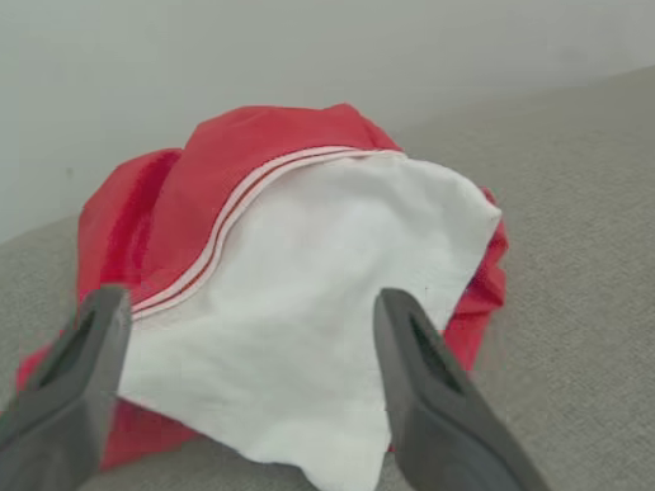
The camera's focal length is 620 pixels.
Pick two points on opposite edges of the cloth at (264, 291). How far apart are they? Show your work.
Real size ≈ 17.1 cm
Opposite edges: (77, 265), (486, 323)
Apparent size = √((486 − 77)² + (323 − 265)²) = 413 px
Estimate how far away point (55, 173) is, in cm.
62.0
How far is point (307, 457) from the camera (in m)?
0.20
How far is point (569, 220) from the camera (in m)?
0.33
